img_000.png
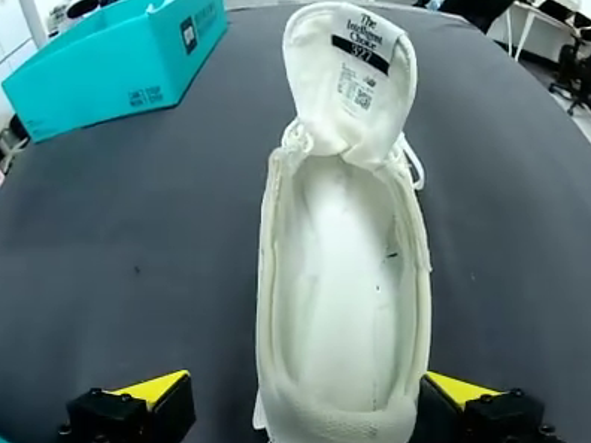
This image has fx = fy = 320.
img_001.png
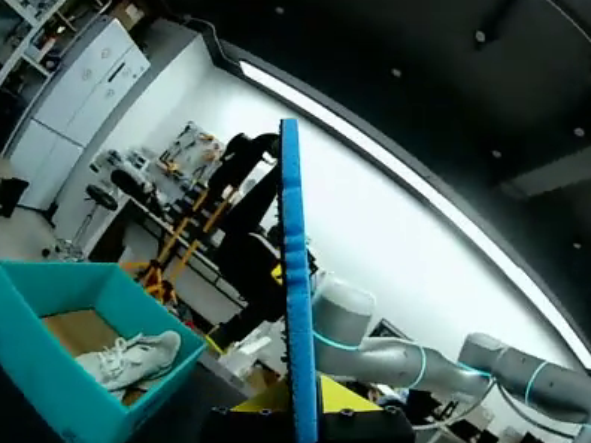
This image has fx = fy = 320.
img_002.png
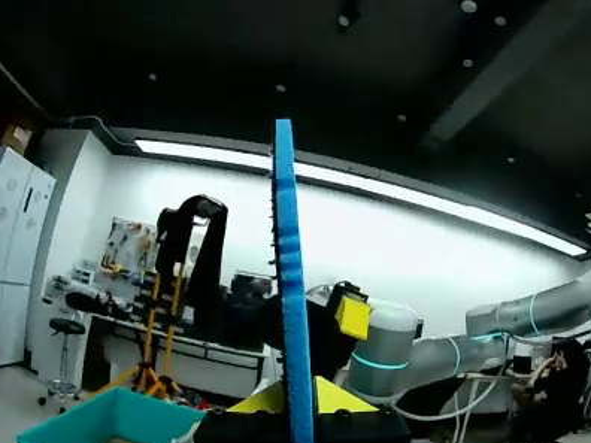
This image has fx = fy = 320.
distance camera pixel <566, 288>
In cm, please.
38.2
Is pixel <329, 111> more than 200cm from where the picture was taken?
Yes.
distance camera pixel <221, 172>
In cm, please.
345.2
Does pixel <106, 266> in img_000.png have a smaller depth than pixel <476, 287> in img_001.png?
Yes.
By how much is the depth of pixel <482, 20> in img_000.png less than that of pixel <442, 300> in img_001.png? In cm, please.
150.9
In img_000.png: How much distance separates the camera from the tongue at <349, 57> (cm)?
14.2
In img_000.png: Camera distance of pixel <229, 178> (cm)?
29.3
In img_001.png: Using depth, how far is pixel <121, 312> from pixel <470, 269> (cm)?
343.8
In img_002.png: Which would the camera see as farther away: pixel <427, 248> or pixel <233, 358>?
pixel <427, 248>
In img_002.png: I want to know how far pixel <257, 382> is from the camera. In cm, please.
278.6
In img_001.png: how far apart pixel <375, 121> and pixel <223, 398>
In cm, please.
291.9
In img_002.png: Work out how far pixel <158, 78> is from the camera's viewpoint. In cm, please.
309.6
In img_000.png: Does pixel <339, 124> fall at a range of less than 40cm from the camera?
Yes.
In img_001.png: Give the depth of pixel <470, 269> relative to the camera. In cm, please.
311.1
